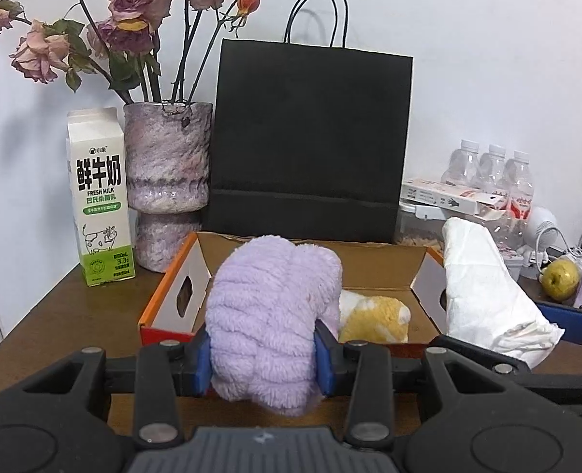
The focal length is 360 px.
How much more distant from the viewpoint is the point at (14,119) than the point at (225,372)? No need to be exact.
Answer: 39 cm
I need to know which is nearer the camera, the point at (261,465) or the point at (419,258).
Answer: the point at (261,465)
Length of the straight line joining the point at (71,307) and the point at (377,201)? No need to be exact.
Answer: 42 cm
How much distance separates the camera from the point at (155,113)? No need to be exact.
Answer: 41 cm
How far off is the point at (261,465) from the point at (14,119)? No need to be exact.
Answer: 73 cm
